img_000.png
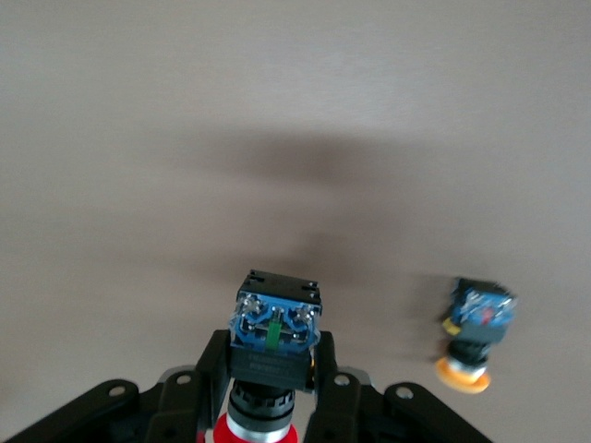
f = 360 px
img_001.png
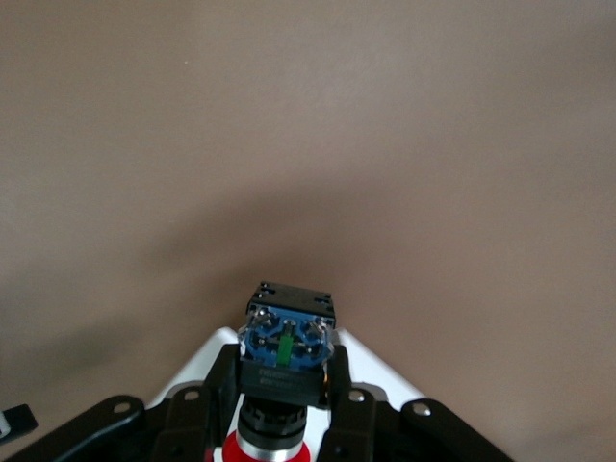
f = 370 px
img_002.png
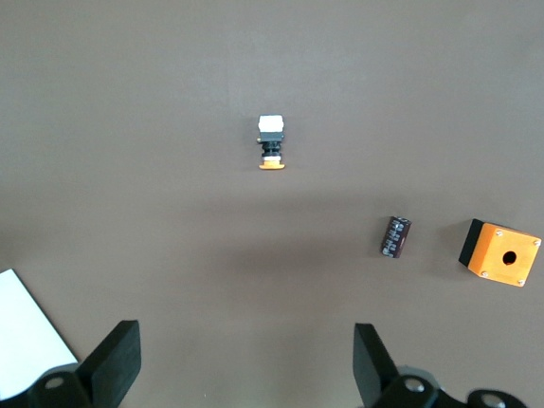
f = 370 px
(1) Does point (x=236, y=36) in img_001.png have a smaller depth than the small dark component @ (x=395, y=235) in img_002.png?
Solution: Yes.
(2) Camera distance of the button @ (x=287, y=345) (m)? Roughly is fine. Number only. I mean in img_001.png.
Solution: 0.14
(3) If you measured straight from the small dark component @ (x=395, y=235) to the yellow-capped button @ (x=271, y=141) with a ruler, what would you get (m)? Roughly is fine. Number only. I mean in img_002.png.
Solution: 0.24
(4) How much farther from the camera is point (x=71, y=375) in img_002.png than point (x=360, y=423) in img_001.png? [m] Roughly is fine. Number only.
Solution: 0.02
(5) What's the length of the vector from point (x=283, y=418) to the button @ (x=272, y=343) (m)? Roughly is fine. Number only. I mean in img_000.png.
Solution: 0.04
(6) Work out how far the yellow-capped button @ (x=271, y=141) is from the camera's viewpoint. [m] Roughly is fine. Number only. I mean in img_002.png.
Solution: 0.54
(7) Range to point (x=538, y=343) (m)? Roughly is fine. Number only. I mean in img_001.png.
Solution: 0.46
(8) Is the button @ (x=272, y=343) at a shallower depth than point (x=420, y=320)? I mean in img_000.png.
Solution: Yes.
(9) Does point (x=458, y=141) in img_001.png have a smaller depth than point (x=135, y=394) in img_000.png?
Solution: No.
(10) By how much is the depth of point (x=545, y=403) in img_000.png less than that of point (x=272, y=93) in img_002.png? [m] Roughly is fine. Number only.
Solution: 0.25
